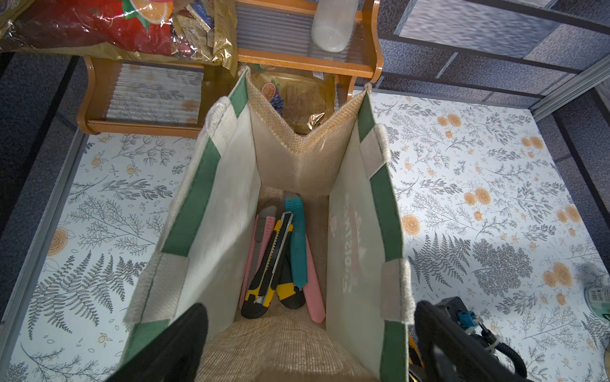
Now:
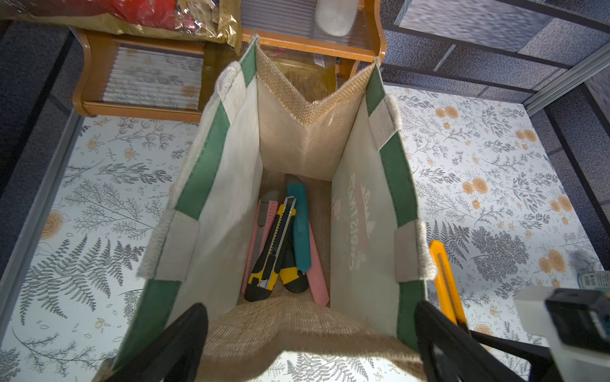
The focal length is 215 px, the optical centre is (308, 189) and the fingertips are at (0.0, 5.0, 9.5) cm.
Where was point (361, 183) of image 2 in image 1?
[354, 206]
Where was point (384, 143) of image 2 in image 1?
[374, 173]
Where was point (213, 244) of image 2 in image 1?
[204, 274]
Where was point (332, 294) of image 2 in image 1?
[328, 311]
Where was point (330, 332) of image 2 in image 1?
[314, 370]
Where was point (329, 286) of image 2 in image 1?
[326, 302]
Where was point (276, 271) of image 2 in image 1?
[272, 287]
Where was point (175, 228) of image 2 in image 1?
[162, 270]
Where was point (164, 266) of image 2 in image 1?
[150, 309]
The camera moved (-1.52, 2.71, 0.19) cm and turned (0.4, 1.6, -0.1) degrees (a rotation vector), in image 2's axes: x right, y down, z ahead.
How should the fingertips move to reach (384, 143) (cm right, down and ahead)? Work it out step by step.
Same point in image 1: (374, 173)
Lens distortion: small, but non-square pixels can throw off triangulation
Depth by eye: about 20.2 cm
Right of the camera: about 7.2 cm
Down from the camera: about -4.0 cm
Offset = (right, down, depth) - fingertips = (7.2, -4.0, 20.2) - (0.0, 5.0, 9.5) = (7.2, -9.0, 10.7) cm
Between the fingers? no
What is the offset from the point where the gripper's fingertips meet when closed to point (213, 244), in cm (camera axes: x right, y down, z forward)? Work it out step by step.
Same point in image 1: (204, 274)
Lens distortion: small, but non-square pixels can throw off triangulation
Depth by eye: about 19.4 cm
Right of the camera: about -8.6 cm
Down from the camera: about 4.7 cm
Offset = (right, down, depth) - fingertips = (-8.6, 4.7, 19.4) - (0.0, 5.0, 9.5) = (-8.6, -0.3, 9.9) cm
Between the fingers? no
